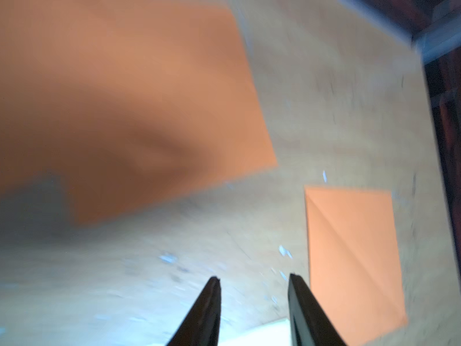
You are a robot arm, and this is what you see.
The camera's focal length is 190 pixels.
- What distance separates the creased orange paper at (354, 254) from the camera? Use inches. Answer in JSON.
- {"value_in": 10.8}
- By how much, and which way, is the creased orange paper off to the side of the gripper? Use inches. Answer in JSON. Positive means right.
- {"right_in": 5.7}
